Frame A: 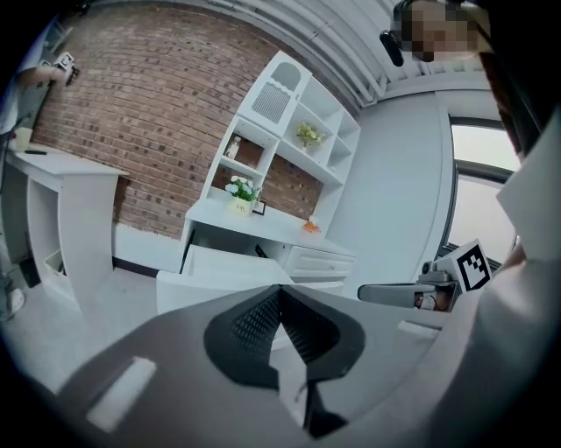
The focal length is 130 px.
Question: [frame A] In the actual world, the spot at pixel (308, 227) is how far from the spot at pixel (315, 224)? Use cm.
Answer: approx. 7.0 cm

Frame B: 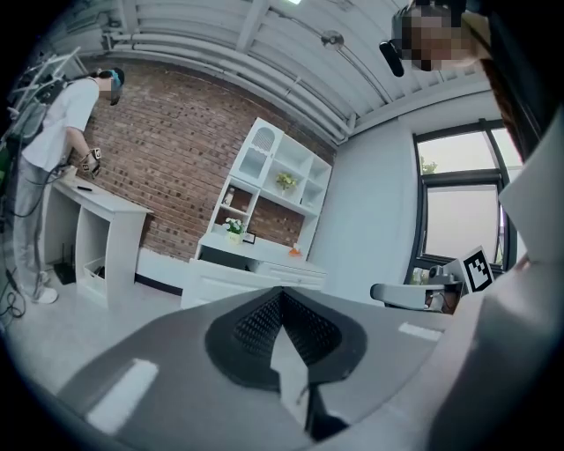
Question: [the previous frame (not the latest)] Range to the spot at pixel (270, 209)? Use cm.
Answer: approx. 110.0 cm

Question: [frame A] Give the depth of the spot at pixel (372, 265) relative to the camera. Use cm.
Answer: approx. 101.4 cm

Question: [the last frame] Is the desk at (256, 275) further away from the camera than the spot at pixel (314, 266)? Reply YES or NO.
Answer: NO

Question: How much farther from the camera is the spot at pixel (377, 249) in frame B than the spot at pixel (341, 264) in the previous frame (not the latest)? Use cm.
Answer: 32.5 cm

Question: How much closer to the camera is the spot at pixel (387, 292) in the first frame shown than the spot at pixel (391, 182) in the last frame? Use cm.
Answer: 98.9 cm

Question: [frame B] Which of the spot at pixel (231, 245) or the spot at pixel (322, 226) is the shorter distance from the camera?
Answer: the spot at pixel (231, 245)

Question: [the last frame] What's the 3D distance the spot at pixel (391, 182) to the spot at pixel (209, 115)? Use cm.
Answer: approx. 209.7 cm

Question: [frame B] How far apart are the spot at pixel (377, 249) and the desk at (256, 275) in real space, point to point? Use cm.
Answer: approx. 113.7 cm

